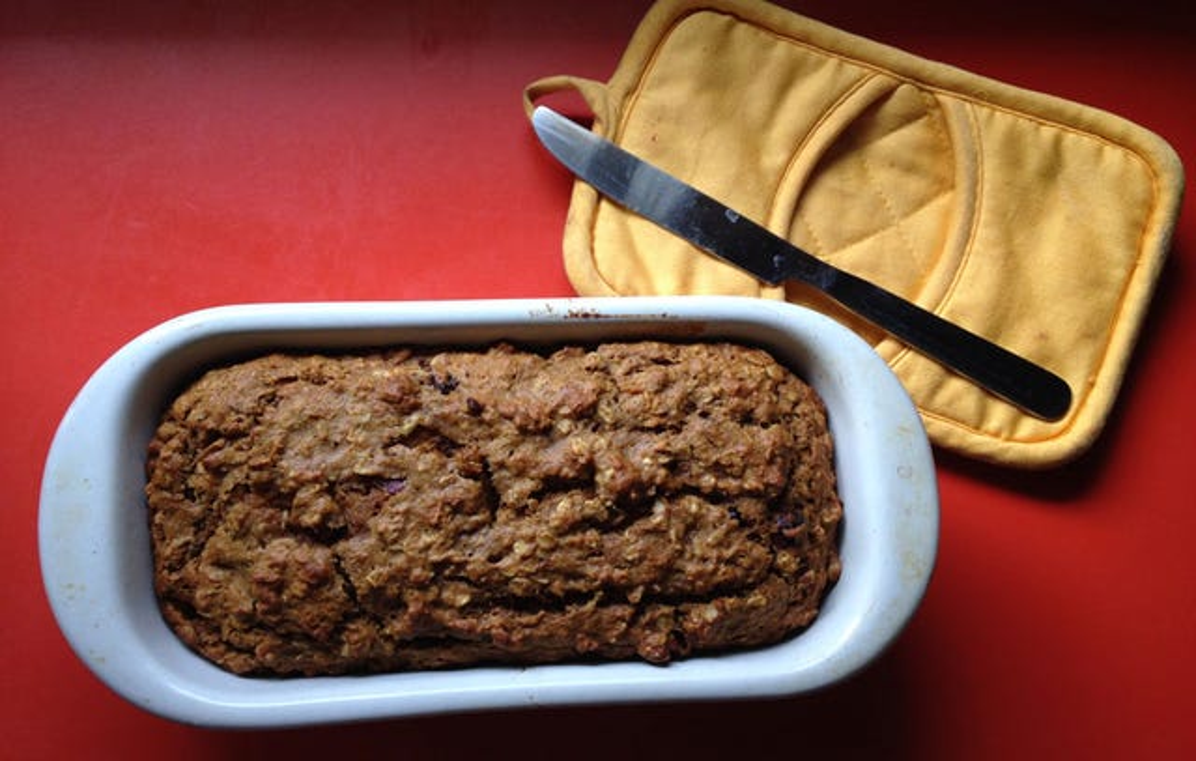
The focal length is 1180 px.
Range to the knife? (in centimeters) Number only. 45.1
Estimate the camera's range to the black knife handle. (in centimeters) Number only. 45.5
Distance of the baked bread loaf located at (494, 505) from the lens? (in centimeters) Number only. 38.2
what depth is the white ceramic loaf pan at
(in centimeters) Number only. 38.0
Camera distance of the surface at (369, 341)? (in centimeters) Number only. 39.0
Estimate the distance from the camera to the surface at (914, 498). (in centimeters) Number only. 37.6
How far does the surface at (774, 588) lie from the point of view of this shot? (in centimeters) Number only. 38.3
